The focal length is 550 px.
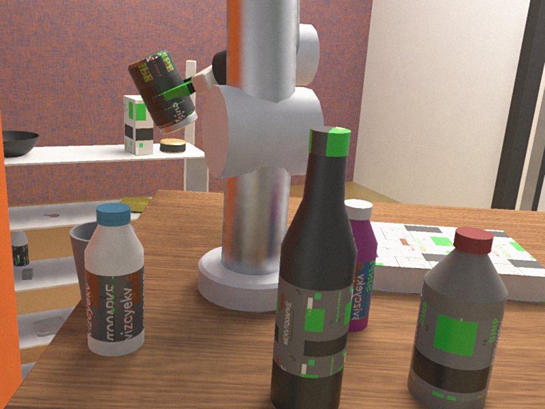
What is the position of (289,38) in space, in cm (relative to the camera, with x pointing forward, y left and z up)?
(56.7, -1.8, 17.2)

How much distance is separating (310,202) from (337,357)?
0.418 feet

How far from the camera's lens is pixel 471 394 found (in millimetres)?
452

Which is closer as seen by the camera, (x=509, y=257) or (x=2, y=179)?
(x=509, y=257)

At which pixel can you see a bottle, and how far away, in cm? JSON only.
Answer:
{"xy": [114, 283], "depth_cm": 48.7}

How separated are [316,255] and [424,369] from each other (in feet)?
0.505

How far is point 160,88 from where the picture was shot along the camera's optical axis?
3.232 ft

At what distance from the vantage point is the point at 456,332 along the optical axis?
437 millimetres

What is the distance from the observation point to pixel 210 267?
0.630 metres

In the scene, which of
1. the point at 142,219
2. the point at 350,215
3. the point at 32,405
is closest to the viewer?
the point at 32,405

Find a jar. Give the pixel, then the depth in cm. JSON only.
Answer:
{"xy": [157, 82], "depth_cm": 98.1}

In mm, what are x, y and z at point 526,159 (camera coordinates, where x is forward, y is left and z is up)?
(1995, -931, 166)

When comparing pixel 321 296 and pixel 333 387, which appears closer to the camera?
pixel 321 296

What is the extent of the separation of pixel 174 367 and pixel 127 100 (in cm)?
133.9

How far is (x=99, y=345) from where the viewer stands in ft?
1.661

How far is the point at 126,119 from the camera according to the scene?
1722mm

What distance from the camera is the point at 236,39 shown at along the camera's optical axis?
56.3 cm

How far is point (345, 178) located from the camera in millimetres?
405

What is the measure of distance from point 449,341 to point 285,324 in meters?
0.135
